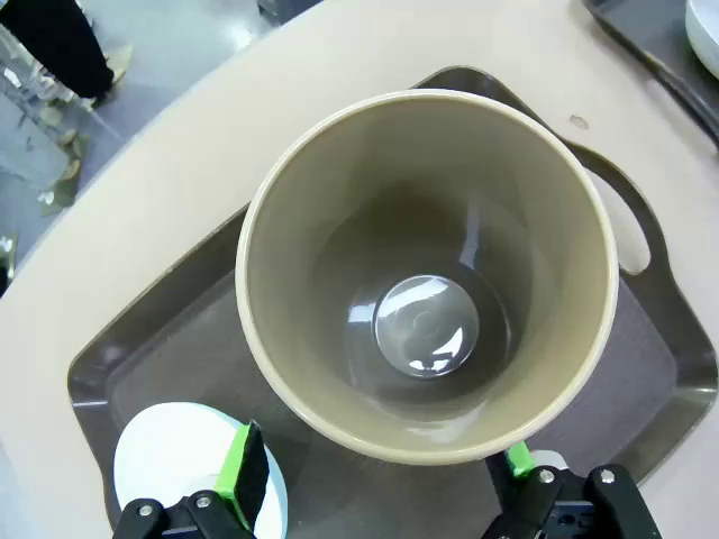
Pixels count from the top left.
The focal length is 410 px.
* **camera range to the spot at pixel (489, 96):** 9.9 inches.
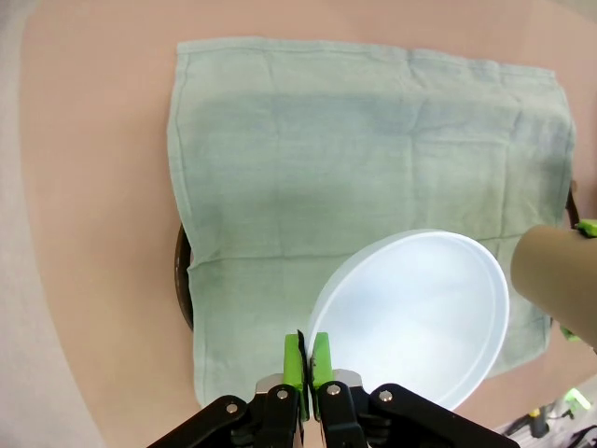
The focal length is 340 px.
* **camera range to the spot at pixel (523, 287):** 9.3 inches.
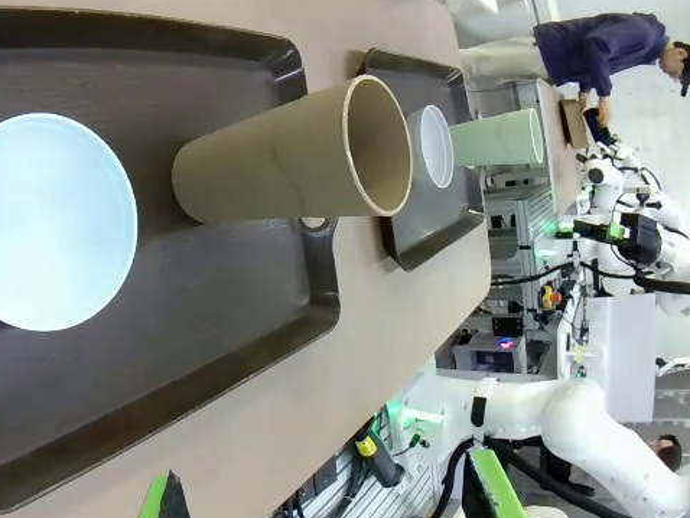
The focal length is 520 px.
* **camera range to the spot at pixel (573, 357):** 92.7 inches.
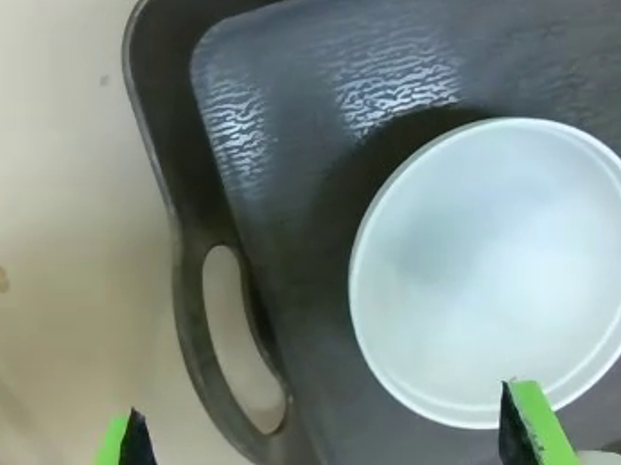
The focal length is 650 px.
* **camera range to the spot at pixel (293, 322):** 10.8 inches.
